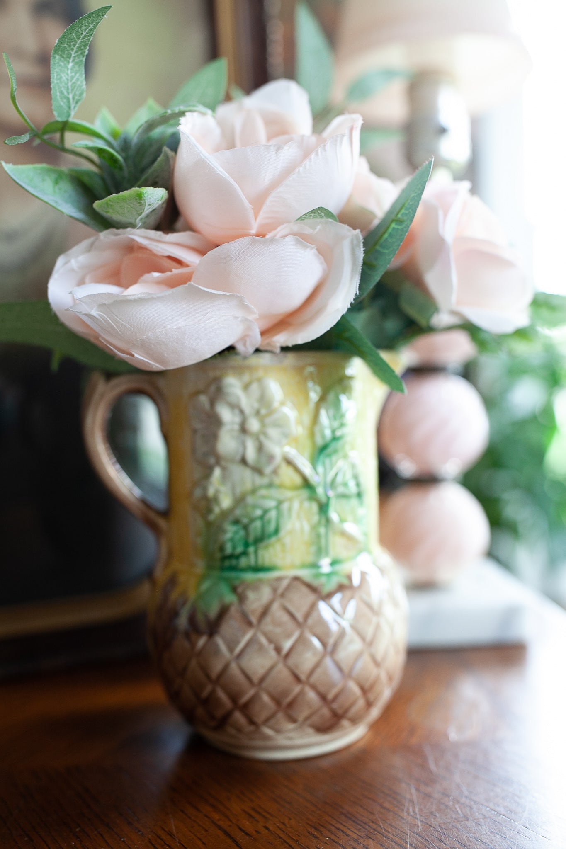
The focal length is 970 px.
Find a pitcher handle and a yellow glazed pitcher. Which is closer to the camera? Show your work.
Pitcher handle: at (101, 443), depth ≈ 45.4 cm
Yellow glazed pitcher: at (267, 549), depth ≈ 41.0 cm
Comparison: 41.0 < 45.4
Answer: yellow glazed pitcher
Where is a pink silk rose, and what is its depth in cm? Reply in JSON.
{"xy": [205, 291], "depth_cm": 34.2}
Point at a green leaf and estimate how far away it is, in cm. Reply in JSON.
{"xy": [392, 231], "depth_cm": 37.8}
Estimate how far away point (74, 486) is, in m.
0.55
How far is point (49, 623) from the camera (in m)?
0.54
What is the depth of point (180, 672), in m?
0.42
